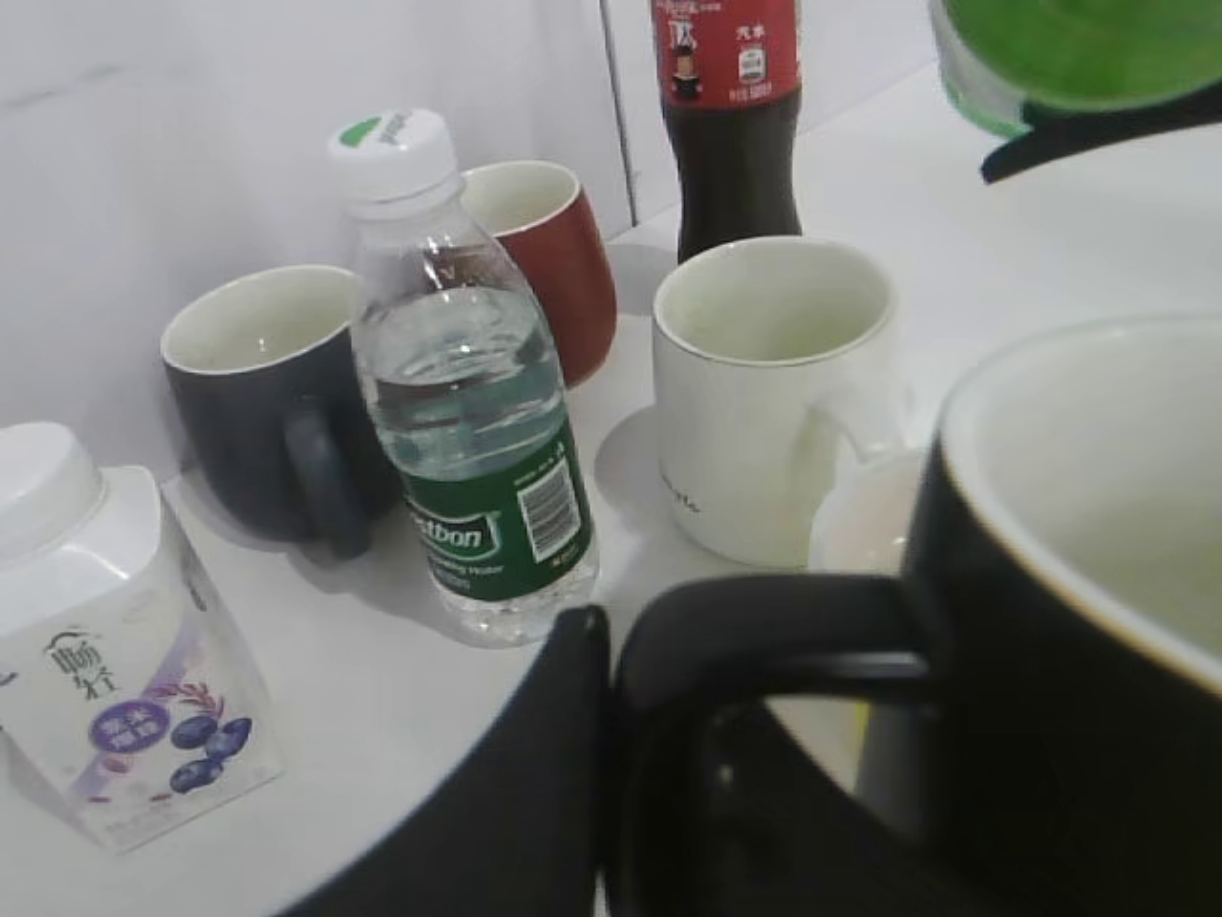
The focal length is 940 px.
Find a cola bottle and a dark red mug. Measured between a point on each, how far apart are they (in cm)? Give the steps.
Cola bottle: at (726, 115), depth ~ 38.7 cm
Dark red mug: at (556, 258), depth ~ 40.0 cm
Difference across the image ~ 9.0 cm
Depth difference = 40.0 - 38.7 = 1.3 cm
Distance = sqrt(difference across the image**2 + depth difference**2) = sqrt(9.0**2 + 1.3**2) = 9.1 cm
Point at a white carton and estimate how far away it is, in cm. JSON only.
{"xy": [96, 652], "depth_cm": 24.3}
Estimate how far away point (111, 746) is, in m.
0.26
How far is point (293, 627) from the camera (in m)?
0.34
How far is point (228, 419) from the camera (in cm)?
33.4
